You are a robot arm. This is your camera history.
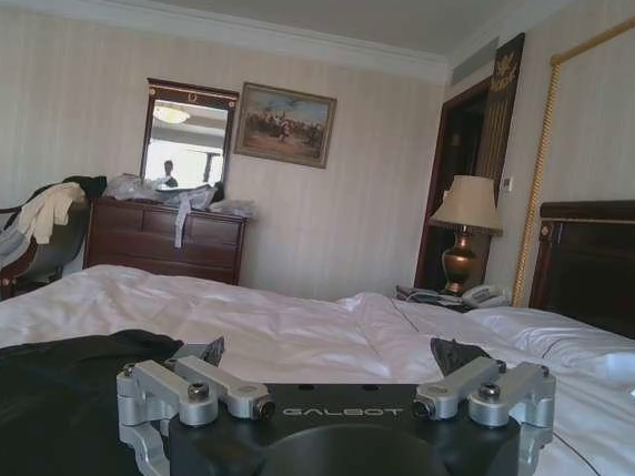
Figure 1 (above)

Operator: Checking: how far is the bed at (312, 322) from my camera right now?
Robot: 146 centimeters
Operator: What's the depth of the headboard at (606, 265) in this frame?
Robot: 180 centimeters
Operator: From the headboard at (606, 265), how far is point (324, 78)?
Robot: 277 centimeters
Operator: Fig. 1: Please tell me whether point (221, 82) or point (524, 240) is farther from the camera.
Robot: point (221, 82)
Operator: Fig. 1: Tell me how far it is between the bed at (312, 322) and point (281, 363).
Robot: 46 centimeters
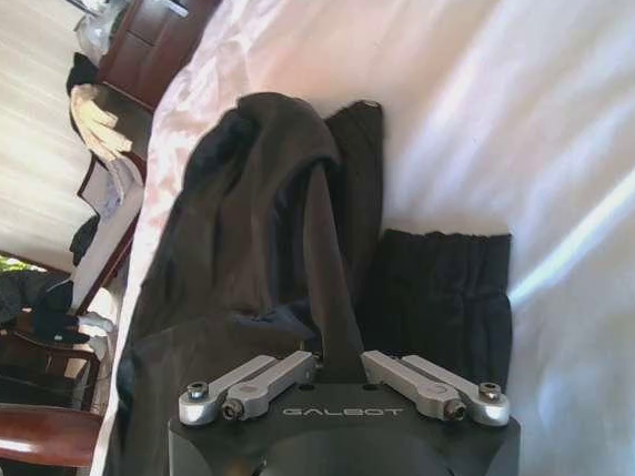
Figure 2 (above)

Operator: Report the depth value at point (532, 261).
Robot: 23 centimeters
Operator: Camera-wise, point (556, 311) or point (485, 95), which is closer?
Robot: point (556, 311)
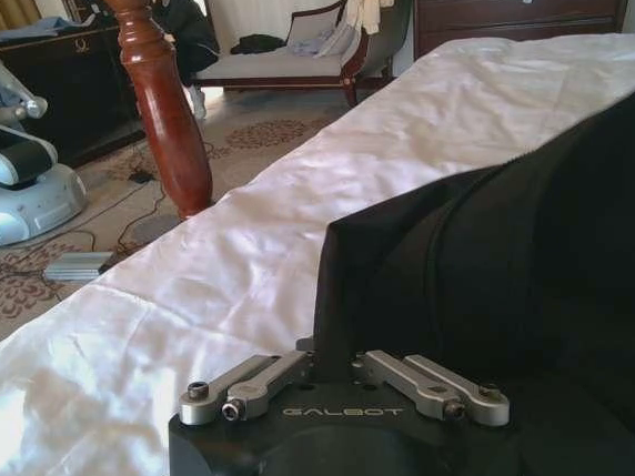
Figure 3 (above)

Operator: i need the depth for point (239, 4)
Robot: 401 centimeters
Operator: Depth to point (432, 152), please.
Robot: 69 centimeters
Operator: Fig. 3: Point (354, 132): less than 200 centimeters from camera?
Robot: yep
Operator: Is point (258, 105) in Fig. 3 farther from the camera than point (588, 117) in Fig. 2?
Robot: yep
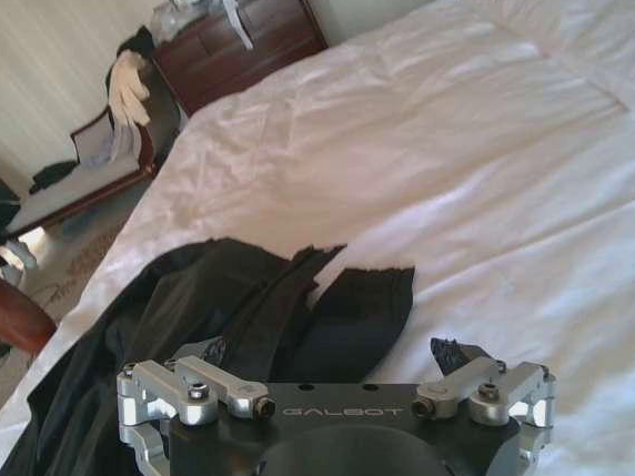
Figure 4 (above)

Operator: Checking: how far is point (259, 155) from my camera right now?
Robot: 107 centimeters
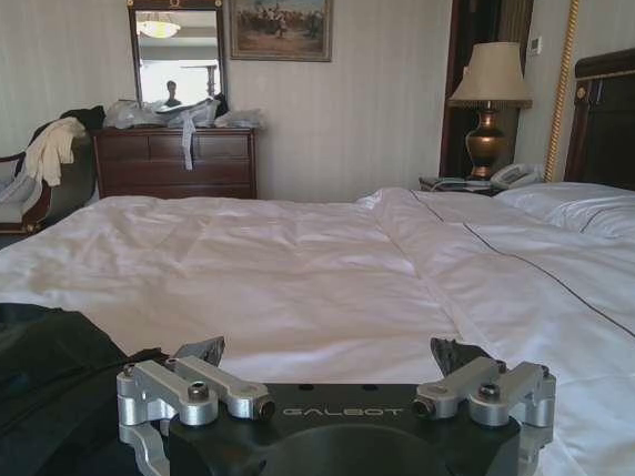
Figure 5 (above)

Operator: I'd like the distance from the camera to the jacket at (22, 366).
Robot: 34 centimeters
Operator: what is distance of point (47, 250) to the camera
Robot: 109 centimeters
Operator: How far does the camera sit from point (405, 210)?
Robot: 140 centimeters
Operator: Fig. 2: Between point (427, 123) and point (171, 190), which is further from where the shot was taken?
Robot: point (171, 190)
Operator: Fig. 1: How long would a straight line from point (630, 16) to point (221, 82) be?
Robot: 285 centimeters
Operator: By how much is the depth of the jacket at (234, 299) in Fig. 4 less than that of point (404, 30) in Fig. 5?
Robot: 315 centimeters
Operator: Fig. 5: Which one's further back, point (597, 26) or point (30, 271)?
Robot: point (597, 26)
